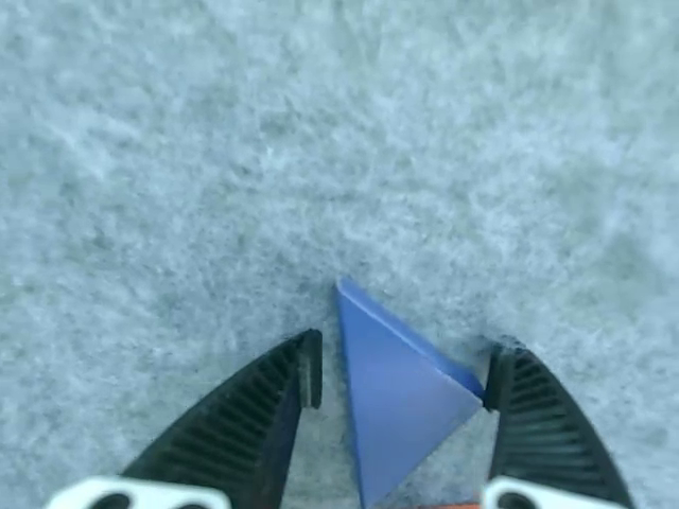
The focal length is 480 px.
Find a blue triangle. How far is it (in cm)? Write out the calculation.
Position in the image: (411, 395)
Edges: (350, 393), (477, 380)
Apparent span = sqrt((477 - 350)^2 + (393 - 380)^2) = 128 px
Actual span ≈ 3.2 cm
Distance from the camera = focal length * actual span / apparent span = 480 * 3.2 / 128 = 12.0 cm
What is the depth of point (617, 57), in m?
0.10
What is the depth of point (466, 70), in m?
0.10
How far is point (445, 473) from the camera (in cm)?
13.2
